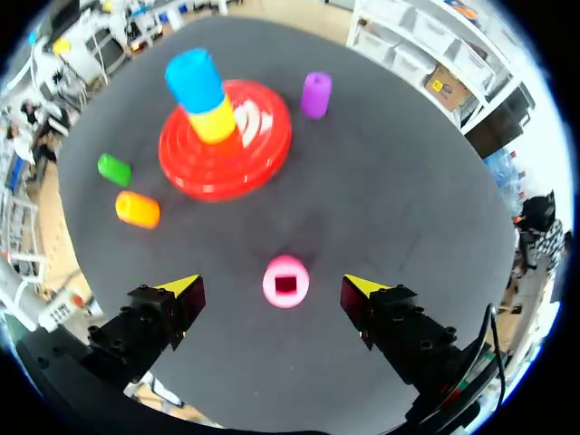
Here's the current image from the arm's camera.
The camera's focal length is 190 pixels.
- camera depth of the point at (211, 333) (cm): 18
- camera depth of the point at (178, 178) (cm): 19
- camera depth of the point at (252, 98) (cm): 21
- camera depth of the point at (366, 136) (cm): 22
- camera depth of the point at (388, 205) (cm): 20
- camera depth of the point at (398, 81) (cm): 25
